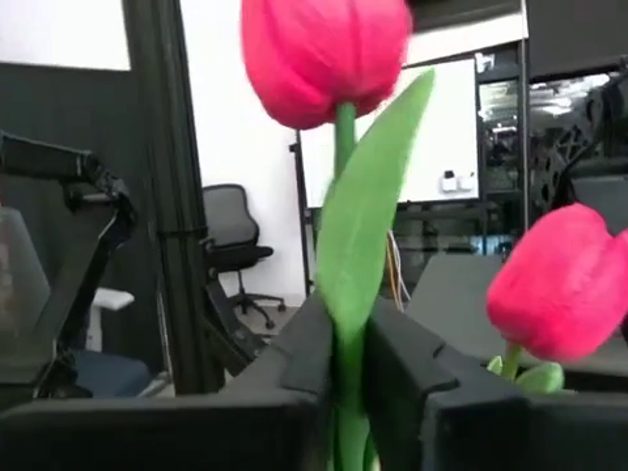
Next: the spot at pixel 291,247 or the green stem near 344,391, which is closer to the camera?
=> The closer one is the green stem near 344,391.
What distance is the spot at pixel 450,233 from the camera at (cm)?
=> The camera is 327.1cm from the spot at pixel 450,233.
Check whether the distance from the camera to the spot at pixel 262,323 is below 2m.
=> no
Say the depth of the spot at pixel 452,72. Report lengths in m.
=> Close to 2.846m.
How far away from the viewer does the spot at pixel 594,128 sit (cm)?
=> Depth: 34.3cm.
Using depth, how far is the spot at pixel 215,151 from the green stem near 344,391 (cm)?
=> I get 344.3cm.
